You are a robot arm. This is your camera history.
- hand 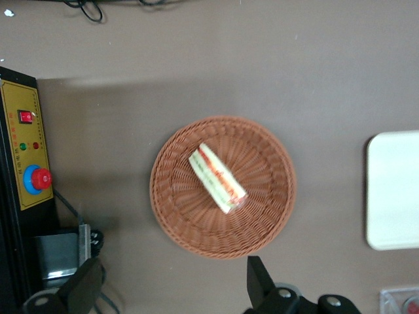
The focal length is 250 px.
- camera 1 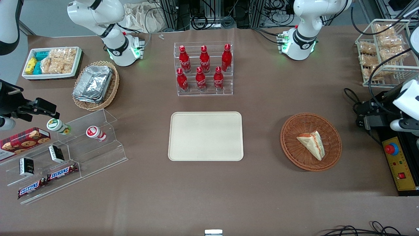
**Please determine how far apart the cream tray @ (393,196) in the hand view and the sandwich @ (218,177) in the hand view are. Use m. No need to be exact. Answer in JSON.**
{"estimate_m": 0.42}

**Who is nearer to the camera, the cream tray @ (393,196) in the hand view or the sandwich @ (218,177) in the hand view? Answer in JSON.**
{"estimate": "sandwich"}

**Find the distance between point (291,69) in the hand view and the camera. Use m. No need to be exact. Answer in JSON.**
{"estimate_m": 0.55}

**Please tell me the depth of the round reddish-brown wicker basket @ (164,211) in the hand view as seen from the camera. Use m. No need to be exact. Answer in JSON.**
{"estimate_m": 0.53}

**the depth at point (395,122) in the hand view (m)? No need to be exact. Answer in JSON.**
{"estimate_m": 0.56}

